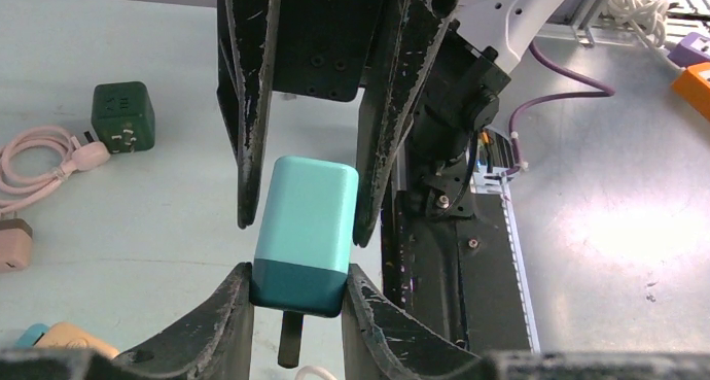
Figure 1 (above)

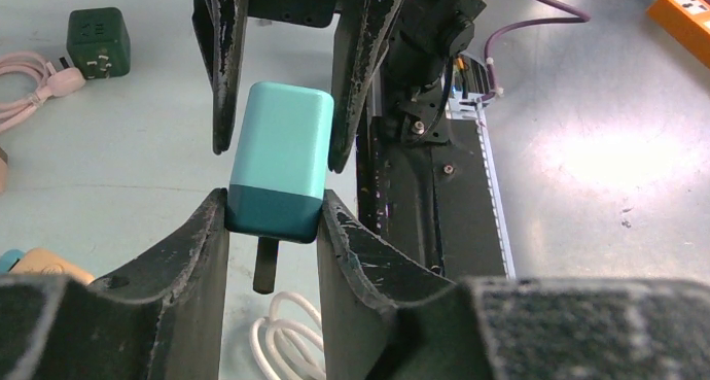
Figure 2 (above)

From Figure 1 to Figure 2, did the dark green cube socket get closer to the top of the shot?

yes

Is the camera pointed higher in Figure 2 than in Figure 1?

no

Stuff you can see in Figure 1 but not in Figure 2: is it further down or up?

up

